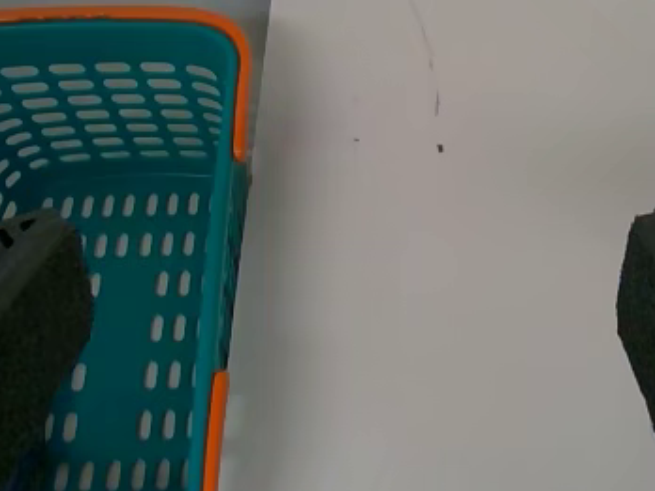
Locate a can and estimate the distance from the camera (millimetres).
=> Can not visible
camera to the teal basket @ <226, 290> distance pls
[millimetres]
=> Around 434 millimeters
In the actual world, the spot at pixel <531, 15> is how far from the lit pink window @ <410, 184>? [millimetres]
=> No lit pink window in this image
